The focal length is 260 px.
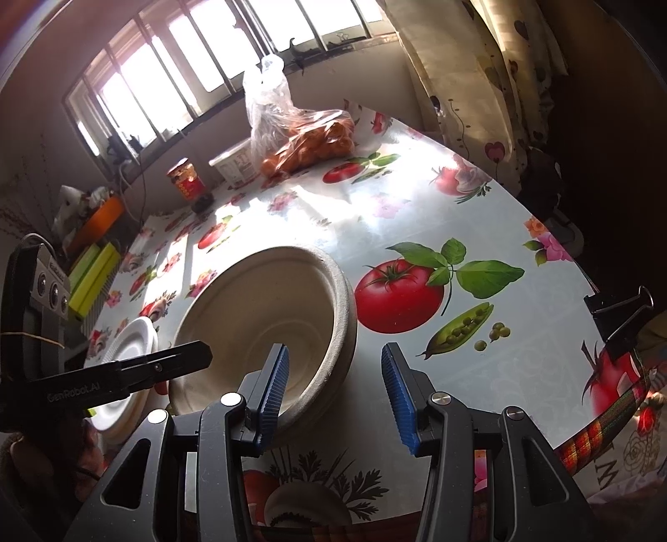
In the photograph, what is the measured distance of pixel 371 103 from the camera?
0.59m

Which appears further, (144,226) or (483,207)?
(144,226)

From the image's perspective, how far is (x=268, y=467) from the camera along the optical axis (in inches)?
5.14

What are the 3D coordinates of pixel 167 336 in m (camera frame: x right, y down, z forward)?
(-0.211, 0.068, 0.272)

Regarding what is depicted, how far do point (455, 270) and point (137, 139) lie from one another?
99.1cm

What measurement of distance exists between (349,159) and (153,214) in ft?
2.28

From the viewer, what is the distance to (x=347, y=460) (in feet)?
0.39

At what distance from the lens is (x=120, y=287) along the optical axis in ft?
1.60

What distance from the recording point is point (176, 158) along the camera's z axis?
632 mm

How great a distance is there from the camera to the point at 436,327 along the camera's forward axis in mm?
155

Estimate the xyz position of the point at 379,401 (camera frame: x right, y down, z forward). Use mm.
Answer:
(28, 70, 138)

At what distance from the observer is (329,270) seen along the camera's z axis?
13.6cm

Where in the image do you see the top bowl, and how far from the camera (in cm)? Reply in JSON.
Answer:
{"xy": [267, 317], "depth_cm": 18.7}

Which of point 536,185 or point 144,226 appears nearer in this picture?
point 536,185

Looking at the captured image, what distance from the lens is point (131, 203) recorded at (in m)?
0.68

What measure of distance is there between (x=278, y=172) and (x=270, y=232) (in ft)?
0.69

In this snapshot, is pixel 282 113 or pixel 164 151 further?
pixel 164 151

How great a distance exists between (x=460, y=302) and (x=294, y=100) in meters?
0.69
